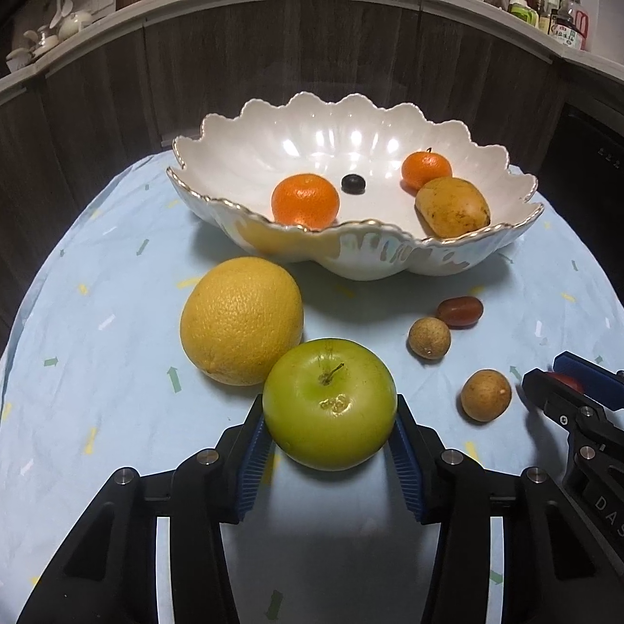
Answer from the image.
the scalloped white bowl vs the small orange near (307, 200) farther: the scalloped white bowl
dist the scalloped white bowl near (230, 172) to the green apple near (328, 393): 0.22 meters
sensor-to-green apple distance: 0.09 meters
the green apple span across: 0.04 meters
